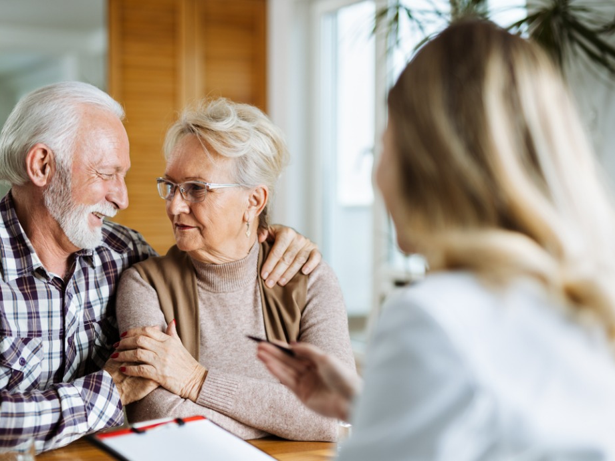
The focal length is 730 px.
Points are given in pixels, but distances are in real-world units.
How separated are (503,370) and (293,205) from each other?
476cm

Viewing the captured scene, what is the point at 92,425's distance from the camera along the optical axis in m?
1.39

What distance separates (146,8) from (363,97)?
1.68m

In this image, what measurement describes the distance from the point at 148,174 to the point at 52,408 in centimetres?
395

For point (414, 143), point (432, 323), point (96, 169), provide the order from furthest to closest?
point (96, 169) > point (414, 143) > point (432, 323)

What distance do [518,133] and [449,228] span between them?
0.41ft

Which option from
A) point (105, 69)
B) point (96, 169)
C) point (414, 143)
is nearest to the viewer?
point (414, 143)

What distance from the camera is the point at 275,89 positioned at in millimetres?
5472

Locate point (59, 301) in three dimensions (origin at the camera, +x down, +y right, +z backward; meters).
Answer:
(0.16, -0.55, -1.61)

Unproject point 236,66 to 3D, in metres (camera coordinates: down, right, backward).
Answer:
(-1.23, -0.54, -5.48)

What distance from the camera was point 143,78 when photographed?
519cm

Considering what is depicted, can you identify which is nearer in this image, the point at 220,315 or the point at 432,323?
the point at 432,323

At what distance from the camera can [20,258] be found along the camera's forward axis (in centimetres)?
157

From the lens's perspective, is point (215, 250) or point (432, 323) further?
point (215, 250)

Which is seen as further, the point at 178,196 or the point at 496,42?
the point at 178,196

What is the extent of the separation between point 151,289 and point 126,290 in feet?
0.18

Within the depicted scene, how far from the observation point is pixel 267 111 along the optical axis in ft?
18.3

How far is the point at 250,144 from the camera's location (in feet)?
5.85

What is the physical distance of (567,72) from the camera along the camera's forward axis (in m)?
3.00

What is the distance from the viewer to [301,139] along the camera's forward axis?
5.48 metres

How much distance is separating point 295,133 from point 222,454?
4376 millimetres

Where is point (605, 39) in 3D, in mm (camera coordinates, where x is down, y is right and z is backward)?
(-759, 1182, -2943)

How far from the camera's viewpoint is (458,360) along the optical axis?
0.68 metres
